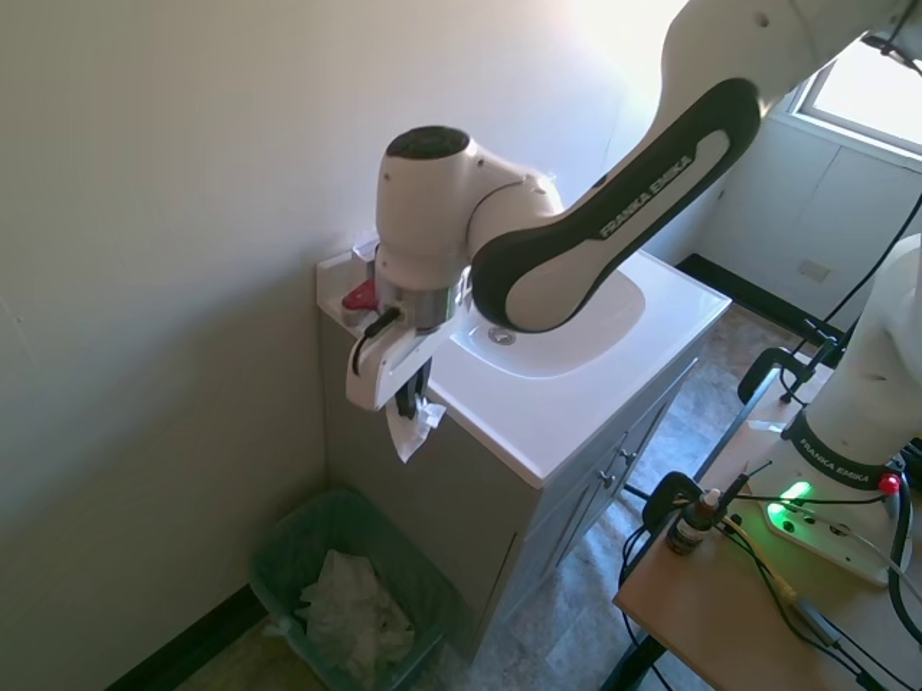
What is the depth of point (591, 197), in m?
0.436
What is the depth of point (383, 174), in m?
0.494
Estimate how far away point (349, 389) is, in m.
0.575
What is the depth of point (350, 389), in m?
0.574
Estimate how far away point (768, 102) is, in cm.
43.0
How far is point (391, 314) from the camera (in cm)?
55.8
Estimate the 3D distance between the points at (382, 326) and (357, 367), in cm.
4.6
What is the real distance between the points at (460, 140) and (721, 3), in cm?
21.6
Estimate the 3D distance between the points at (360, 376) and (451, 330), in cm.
15.3
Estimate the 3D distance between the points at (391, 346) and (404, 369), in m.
0.054
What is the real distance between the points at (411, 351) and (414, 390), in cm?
8.6
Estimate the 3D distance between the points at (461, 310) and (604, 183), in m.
0.277
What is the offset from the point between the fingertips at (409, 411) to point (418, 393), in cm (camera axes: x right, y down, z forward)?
1.3, -2.4, -2.7
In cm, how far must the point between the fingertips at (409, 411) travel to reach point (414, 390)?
5.3
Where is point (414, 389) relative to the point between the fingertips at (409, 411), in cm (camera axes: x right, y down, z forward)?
0.9, -3.1, -4.6
